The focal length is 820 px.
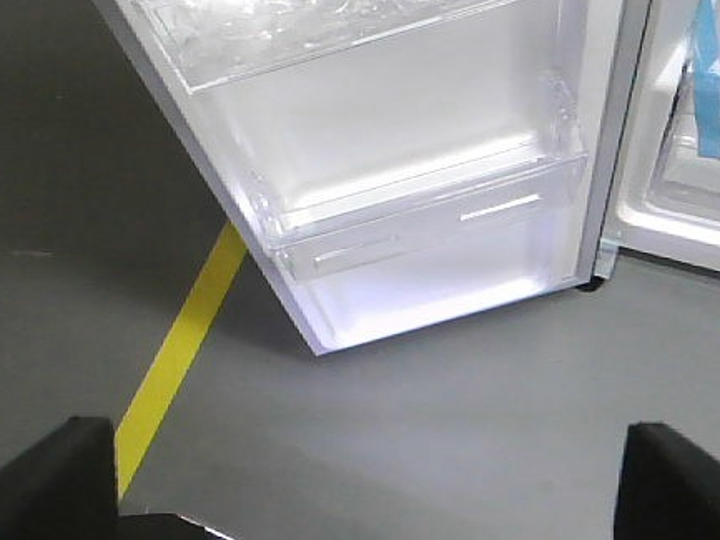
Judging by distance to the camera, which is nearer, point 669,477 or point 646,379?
point 669,477

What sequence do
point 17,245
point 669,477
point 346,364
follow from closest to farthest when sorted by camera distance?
point 669,477, point 346,364, point 17,245

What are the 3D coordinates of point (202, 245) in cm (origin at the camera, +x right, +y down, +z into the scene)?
(-24.7, -3.8, 128.0)

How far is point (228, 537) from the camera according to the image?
3.515 feet

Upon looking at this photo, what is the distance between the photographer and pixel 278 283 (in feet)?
2.730

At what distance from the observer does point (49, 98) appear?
58.62 inches

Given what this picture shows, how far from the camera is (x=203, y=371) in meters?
1.197

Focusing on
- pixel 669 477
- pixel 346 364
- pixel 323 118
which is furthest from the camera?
pixel 346 364

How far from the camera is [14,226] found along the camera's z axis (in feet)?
4.519

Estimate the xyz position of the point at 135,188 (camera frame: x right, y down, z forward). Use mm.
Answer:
(-370, -134, 1356)

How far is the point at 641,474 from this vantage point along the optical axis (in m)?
0.113

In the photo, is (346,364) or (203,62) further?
(346,364)

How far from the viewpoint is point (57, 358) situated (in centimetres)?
124.7

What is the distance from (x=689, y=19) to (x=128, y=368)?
34.60 inches

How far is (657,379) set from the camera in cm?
105.5

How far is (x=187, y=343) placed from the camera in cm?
122.0

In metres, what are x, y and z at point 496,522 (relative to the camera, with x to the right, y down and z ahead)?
(0.169, 0.315, 1.016)

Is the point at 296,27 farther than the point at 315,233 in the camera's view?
No

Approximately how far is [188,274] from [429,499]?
0.503m

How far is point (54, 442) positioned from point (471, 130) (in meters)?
0.643

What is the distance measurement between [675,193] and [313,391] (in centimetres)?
54.8

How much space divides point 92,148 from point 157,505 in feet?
2.088

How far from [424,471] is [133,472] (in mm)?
407
